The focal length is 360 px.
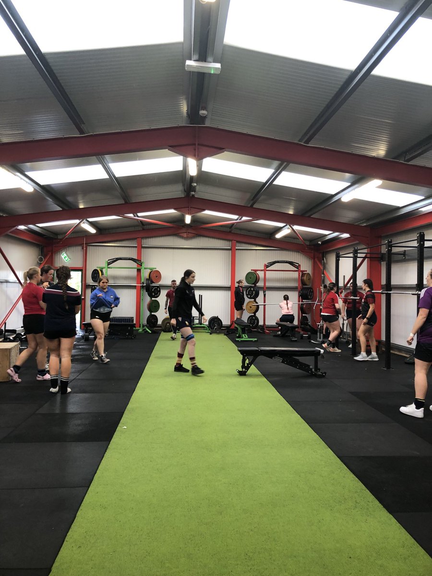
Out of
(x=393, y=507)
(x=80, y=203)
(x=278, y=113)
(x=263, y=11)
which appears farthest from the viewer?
(x=80, y=203)

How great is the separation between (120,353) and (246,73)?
528 cm

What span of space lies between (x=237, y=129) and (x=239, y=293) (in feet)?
19.5

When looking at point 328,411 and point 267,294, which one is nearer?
point 328,411

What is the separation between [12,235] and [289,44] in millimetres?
8244

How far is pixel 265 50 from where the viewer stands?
337cm

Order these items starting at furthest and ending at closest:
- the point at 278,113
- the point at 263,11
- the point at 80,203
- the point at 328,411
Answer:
the point at 80,203 → the point at 278,113 → the point at 328,411 → the point at 263,11

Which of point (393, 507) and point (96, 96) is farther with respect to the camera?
point (96, 96)

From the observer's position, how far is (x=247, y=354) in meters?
5.05

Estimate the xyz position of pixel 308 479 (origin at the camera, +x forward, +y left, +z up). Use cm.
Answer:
(228, -59, -123)

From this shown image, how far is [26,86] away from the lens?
3.63m

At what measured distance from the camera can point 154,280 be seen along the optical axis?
1077 centimetres

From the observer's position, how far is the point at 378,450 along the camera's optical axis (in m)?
2.74

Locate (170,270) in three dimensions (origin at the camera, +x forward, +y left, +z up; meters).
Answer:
(12.09, 1.54, 0.61)

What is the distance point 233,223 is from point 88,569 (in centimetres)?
993

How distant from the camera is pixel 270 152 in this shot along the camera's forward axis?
16.4 feet

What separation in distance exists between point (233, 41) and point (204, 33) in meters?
0.28

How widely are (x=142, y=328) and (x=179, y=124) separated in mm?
7212

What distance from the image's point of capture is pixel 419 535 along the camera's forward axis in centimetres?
177

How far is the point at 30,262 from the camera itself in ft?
33.4

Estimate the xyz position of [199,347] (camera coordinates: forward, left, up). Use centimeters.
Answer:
(790, 36, -132)

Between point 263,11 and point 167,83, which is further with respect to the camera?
point 167,83

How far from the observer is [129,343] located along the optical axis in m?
8.49
